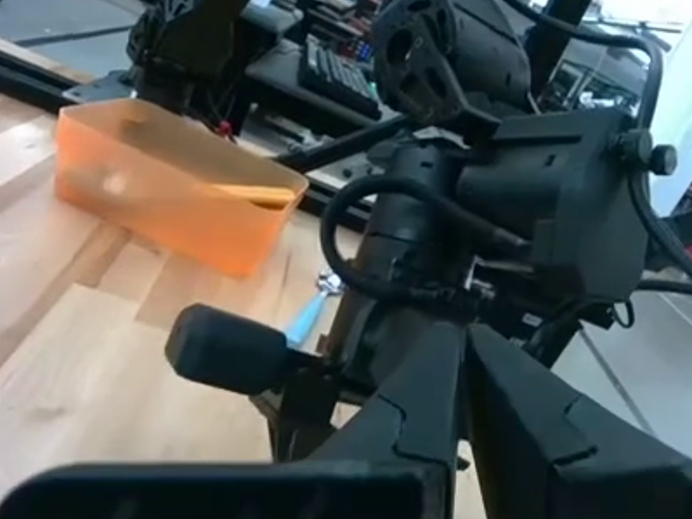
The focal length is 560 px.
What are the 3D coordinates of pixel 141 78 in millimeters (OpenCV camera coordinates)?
(-213, -190, 613)

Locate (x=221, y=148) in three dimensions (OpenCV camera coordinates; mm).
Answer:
(-116, -105, 546)

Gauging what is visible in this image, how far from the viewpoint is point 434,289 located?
0.797 feet

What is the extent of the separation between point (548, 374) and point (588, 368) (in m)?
3.027

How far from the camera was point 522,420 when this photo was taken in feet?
0.219

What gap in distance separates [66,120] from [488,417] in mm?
446

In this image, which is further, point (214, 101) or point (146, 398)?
point (214, 101)

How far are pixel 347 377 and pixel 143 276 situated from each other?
23.3 cm

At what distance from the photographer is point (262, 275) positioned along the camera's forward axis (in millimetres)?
496

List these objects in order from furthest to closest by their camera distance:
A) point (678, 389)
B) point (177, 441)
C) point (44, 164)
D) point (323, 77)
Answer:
1. point (678, 389)
2. point (323, 77)
3. point (44, 164)
4. point (177, 441)

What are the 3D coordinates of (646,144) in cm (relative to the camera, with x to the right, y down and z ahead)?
(11.3, -4.3, 19.9)

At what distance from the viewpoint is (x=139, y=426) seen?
30.5 centimetres

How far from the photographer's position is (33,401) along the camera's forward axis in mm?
294

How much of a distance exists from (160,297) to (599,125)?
0.315 metres

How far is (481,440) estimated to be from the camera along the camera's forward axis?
87 mm

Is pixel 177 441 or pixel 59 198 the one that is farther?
pixel 59 198

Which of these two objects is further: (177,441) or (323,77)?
(323,77)

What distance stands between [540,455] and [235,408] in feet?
0.993

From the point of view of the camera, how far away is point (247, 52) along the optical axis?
0.971 meters

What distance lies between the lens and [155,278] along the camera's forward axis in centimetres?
42.6

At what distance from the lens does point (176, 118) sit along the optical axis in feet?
1.772

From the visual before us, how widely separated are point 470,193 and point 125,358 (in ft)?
0.751

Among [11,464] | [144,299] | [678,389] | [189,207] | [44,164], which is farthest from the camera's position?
[678,389]
